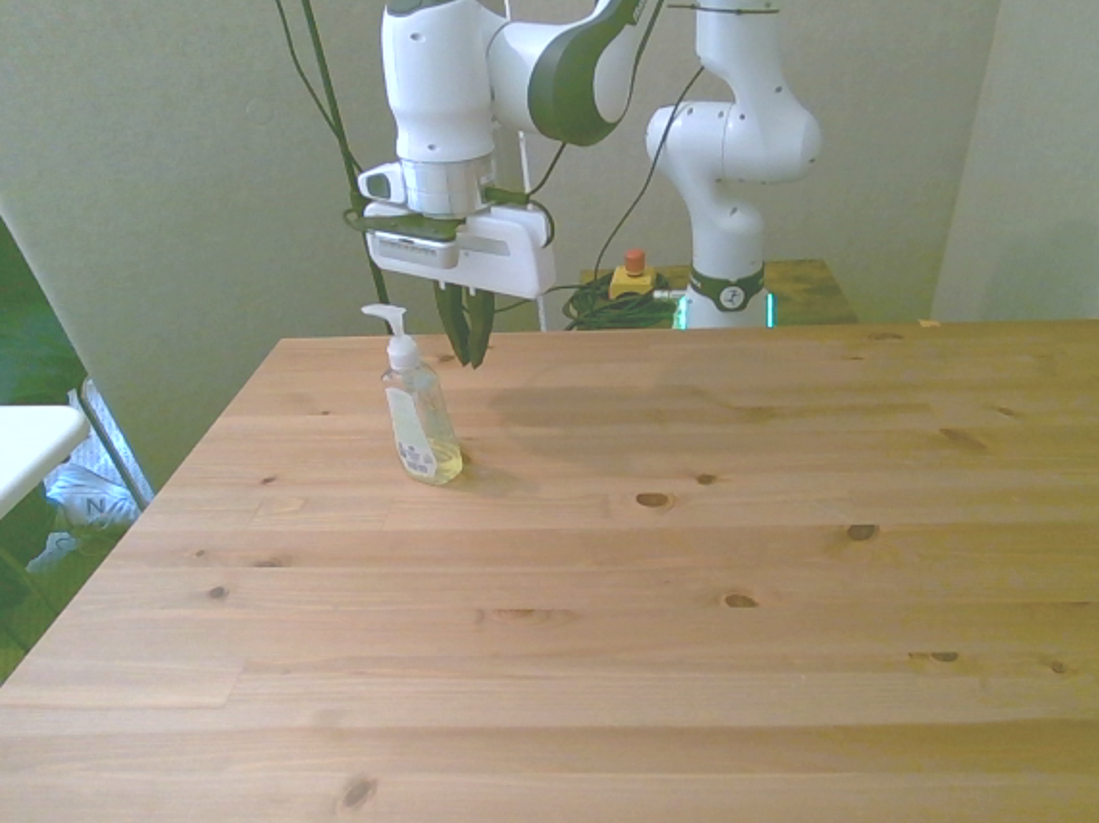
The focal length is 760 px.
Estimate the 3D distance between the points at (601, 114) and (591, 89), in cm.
2.4
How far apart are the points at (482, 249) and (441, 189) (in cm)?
6.6
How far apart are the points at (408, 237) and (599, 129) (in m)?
0.214
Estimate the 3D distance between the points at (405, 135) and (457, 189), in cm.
6.1
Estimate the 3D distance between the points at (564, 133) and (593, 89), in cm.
4.6
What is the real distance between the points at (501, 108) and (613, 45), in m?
0.115
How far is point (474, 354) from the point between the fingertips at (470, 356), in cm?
2.1
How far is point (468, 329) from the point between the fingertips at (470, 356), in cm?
4.3
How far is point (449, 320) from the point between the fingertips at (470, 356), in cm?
4.8
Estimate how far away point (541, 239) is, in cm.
68.4
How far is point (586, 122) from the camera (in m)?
0.651
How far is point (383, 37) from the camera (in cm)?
61.5
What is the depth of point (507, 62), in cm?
65.7
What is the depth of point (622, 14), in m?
0.657
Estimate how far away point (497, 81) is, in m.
0.667
